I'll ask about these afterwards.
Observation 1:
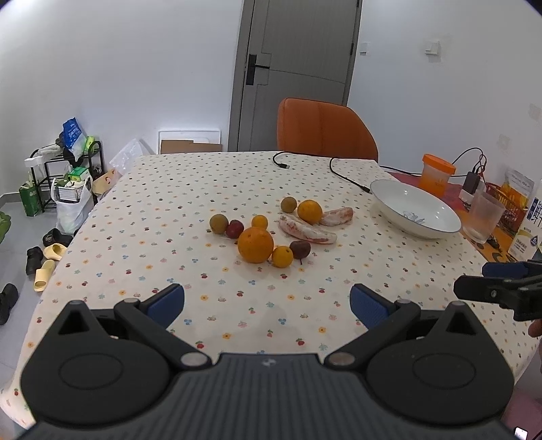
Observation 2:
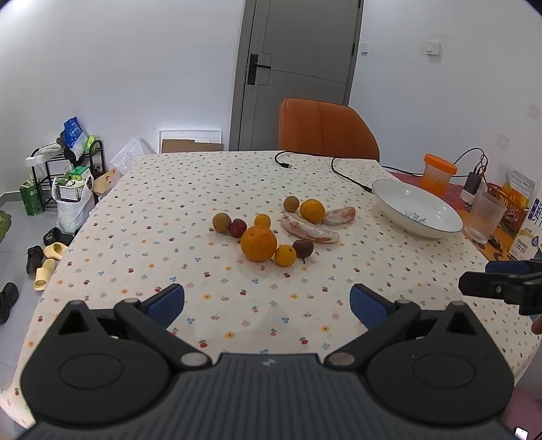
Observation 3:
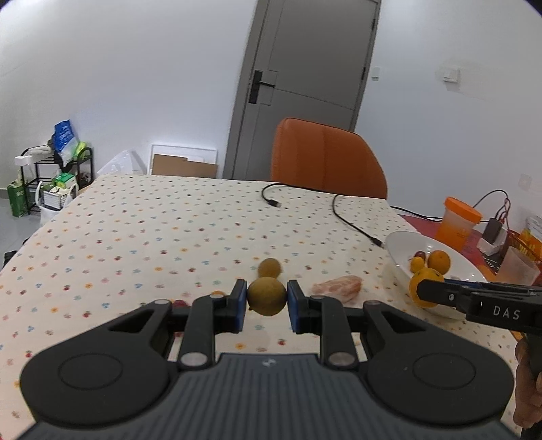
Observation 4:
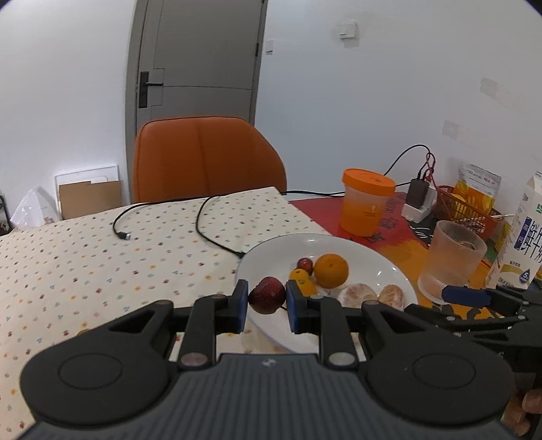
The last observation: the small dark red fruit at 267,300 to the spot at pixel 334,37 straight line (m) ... 1.238
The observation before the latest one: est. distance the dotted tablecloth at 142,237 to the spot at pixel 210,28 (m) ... 1.612
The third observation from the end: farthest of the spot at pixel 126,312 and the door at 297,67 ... door at 297,67
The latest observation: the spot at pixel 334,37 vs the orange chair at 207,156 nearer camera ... orange chair at 207,156
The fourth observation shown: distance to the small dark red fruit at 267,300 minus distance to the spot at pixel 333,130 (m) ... -0.944
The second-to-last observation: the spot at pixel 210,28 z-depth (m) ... 1.233
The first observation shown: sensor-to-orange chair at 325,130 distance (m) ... 0.868
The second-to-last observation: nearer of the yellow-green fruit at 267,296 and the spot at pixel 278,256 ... yellow-green fruit at 267,296
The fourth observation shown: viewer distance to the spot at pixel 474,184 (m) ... 0.526
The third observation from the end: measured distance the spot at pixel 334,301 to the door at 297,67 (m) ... 1.800
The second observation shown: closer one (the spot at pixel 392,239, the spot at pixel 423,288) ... spot at pixel 423,288
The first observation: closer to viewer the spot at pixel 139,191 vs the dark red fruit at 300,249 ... dark red fruit at 300,249
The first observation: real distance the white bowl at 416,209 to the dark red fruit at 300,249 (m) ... 0.338
